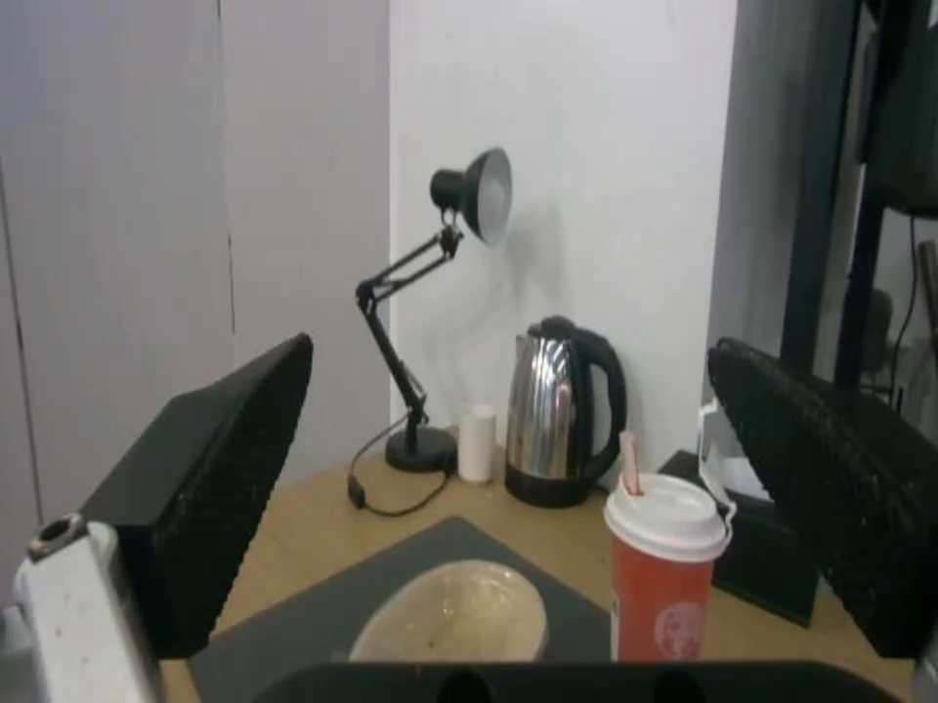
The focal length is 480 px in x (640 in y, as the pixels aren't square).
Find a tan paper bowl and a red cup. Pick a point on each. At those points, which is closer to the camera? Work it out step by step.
Tan paper bowl: pixel (464, 611), depth ≈ 49.7 cm
Red cup: pixel (669, 530), depth ≈ 33.9 cm
Depths: 33.9 < 49.7
Closer: red cup
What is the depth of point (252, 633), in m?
0.518
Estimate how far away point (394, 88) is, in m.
1.205
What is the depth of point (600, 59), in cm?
80.6
